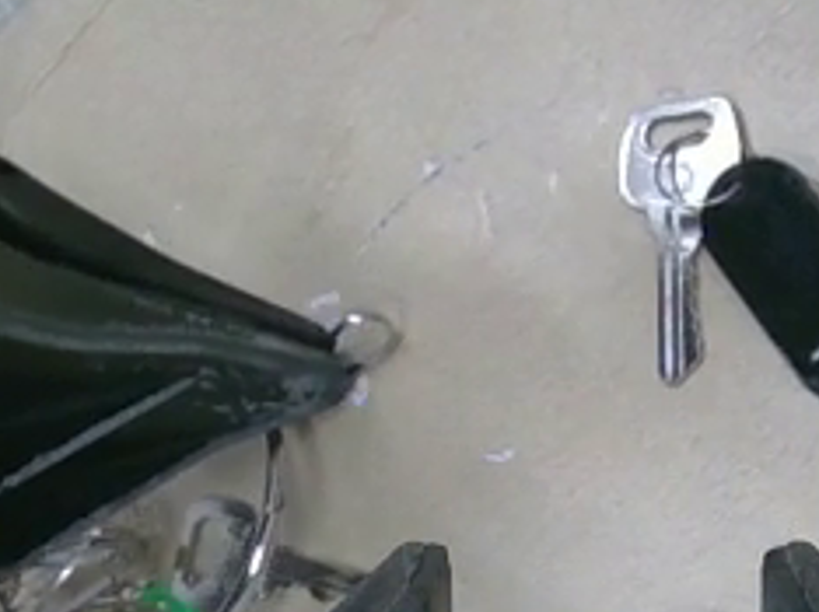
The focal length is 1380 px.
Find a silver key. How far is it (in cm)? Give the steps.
Location: (680, 145)
Edges: (682, 103), (682, 379)
Size in the image = 379 − 103 = 276 px
Real size ≈ 5.2 cm
Distance from the camera = focal length × real size ÷ size in the image = 1380 × 5.2 ÷ 276 = 26.0 cm
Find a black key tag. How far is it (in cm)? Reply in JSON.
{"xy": [782, 246], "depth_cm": 24.4}
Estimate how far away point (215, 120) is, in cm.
31.1
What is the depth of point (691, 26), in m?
0.26
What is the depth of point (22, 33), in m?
0.34
